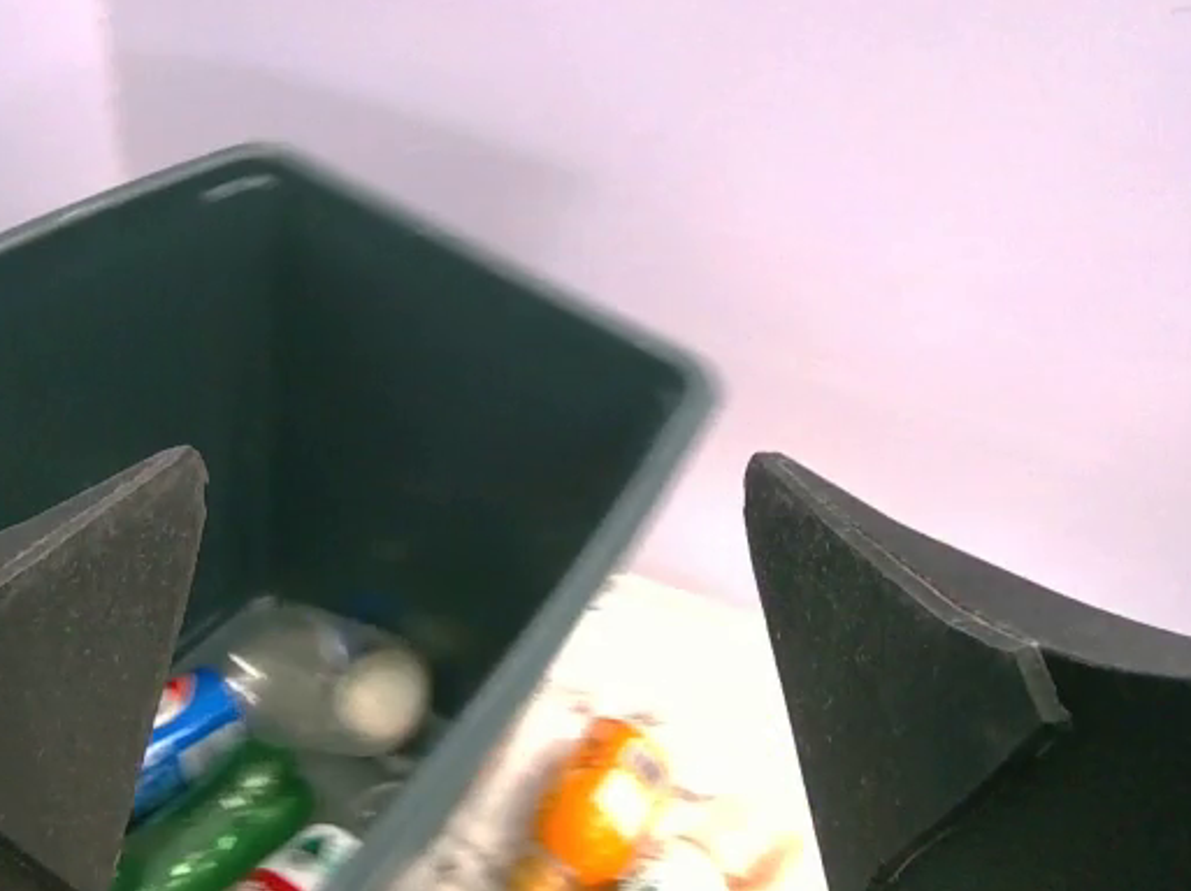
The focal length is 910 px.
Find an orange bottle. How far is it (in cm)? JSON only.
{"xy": [602, 806], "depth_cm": 52.3}
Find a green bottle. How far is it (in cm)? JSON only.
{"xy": [240, 813], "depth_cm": 46.2}
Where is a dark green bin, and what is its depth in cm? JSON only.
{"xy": [442, 446], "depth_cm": 47.9}
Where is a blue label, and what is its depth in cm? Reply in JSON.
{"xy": [198, 718], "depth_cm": 48.0}
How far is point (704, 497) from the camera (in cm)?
66.8
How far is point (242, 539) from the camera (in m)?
0.586
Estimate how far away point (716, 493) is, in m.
0.662
